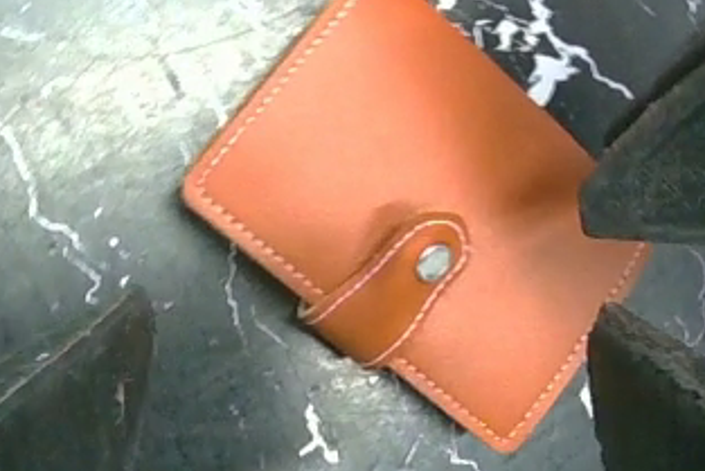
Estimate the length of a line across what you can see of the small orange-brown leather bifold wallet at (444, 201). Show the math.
Actual span ≈ 7.8 cm
Edges: (322, 336), (533, 104)
Apparent span = √((533 - 322)² + (336 - 104)²) = 314 px
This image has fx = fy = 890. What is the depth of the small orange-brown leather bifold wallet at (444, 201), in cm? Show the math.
Depth = focal length × actual span / apparent span = 890 × 7.8 / 314 = 22.1 cm
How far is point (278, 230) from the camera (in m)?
0.197
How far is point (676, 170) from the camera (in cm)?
17.4
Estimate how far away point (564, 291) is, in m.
0.223
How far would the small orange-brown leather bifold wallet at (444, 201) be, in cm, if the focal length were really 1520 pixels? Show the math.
Depth = focal length × actual span / apparent span = 1520 × 7.8 / 314 = 37.8 cm
